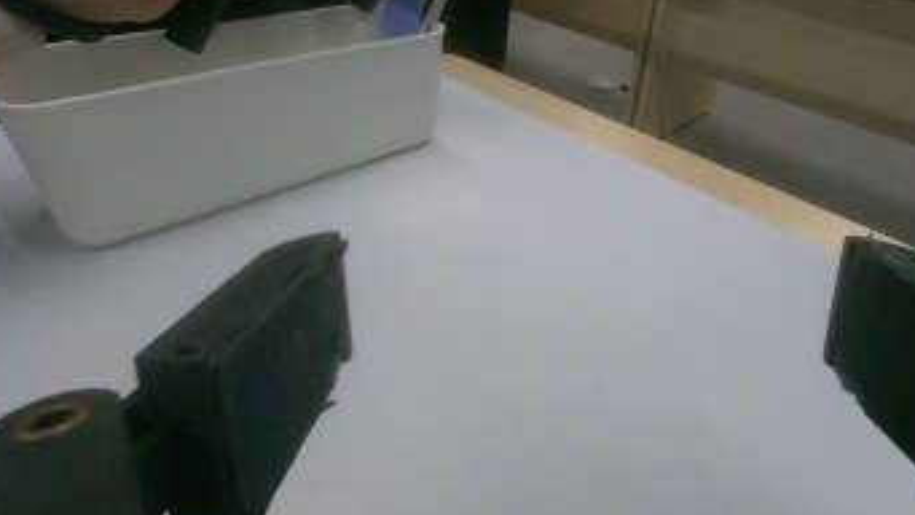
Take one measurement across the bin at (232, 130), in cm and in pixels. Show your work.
Physical size ≈ 26.0 cm
Opposite edges: (14, 148), (438, 66)
Apparent size = √((438 - 14)² + (148 - 66)²) = 432 px
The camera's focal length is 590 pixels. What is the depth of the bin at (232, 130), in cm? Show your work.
Distance from the camera = focal length × physical size / apparent size = 590 × 26.0 / 432 = 35.5 cm
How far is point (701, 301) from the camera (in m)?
0.35
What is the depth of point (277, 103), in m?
0.37
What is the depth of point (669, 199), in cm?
44.9
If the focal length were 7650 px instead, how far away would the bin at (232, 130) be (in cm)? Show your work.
Distance from the camera = focal length × physical size / apparent size = 7650 × 26.0 / 432 = 460.4 cm
